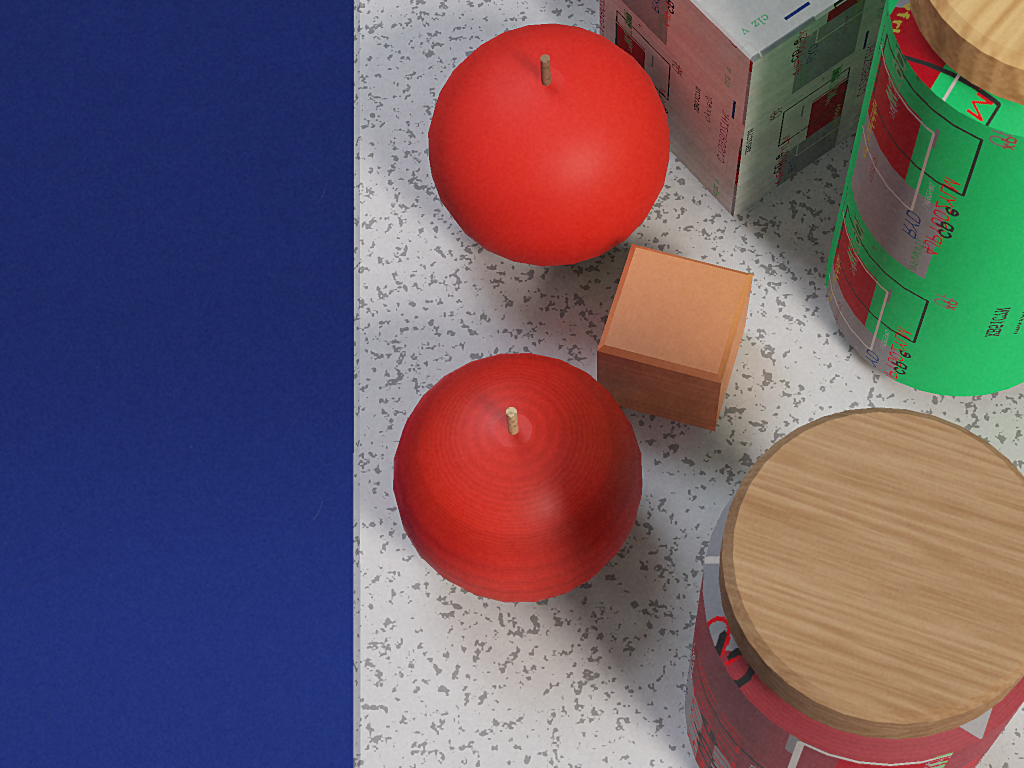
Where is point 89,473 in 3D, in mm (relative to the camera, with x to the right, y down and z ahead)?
(-294, 62, 1304)

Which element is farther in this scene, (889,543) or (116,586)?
(116,586)

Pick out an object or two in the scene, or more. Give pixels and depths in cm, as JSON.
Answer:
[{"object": "jar", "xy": [862, 601], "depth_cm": 35.9}]

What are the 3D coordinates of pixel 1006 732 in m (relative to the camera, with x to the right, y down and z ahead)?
(0.122, 0.086, 0.462)

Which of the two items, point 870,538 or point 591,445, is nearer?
point 870,538

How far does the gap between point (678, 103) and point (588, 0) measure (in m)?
0.067

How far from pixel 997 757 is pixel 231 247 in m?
0.994

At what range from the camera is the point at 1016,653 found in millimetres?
353

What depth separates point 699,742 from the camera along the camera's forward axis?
1.444 feet

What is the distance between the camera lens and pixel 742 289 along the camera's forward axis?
0.482 meters

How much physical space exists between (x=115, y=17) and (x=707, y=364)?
110.1cm

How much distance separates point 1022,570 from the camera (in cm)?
36.0

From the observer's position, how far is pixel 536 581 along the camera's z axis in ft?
1.466

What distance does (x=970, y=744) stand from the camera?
36.7 centimetres

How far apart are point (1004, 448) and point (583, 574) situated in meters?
0.124

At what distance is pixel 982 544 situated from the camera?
1.190 feet

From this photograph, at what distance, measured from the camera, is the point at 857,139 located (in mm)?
450

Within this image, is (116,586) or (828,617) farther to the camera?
(116,586)
